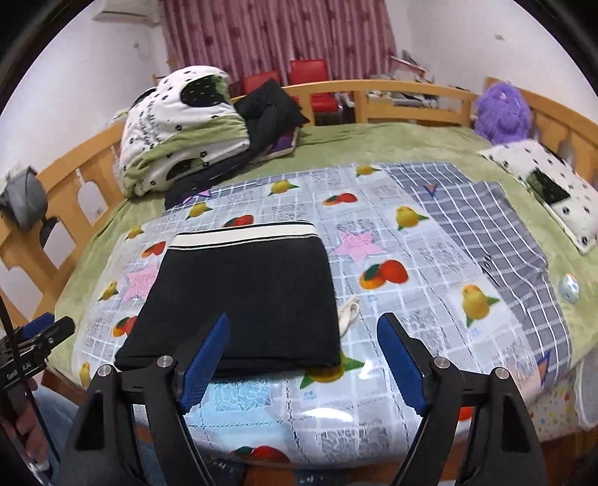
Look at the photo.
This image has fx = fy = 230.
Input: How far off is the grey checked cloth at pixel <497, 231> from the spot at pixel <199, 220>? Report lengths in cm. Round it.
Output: 74
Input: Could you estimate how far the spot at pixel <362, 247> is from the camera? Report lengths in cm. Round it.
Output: 42
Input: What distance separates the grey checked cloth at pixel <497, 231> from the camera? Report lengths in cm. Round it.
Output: 38
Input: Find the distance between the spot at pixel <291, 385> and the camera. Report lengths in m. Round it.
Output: 0.25
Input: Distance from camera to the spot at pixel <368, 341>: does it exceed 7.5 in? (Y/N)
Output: Y
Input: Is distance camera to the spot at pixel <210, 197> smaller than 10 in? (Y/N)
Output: N
